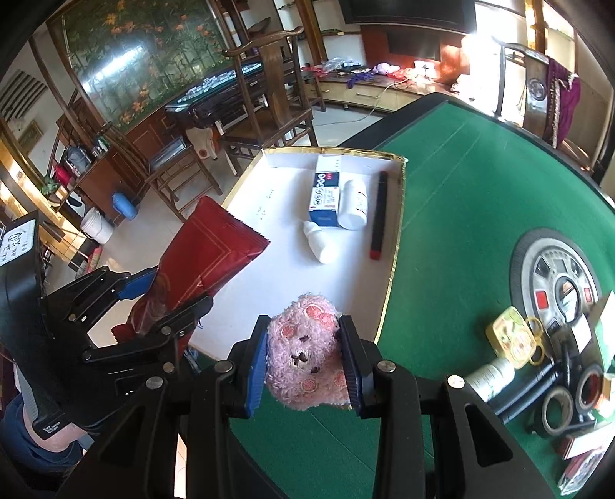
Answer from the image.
Estimate, in the real 3D scene, the distance from point column 408, row 220 to the desk located at column 454, row 184.

About 11.7 cm

What depth does the camera see the shallow white box located at column 390, row 268 at?

About 23.0 cm

What's the depth to the desk located at column 454, row 184?

About 30.3 cm

Does point column 476, row 344 lie beyond 45 cm of the camera?

No

In three-dimensional space, how far apart are point column 393, row 205 and the shallow white box located at column 390, row 268?

About 10.5 cm

Could you estimate how far point column 408, row 220 is from the camera?

About 29.0 cm

What's the as-the-crow-flies distance from point column 256, row 87 to point column 476, row 344?

About 166.7 cm

